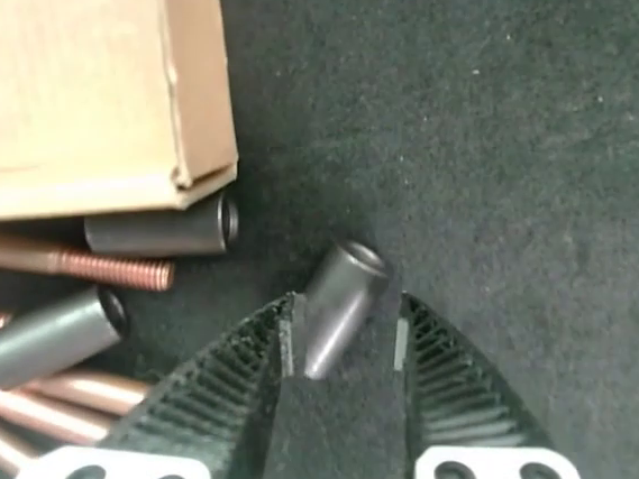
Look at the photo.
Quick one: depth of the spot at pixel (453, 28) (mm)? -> Approximately 129 mm
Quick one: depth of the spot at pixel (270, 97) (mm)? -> Approximately 139 mm
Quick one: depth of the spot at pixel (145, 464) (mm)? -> Approximately 76 mm
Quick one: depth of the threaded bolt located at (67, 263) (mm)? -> Approximately 145 mm
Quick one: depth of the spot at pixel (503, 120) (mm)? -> Approximately 134 mm
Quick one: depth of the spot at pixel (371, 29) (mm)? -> Approximately 131 mm
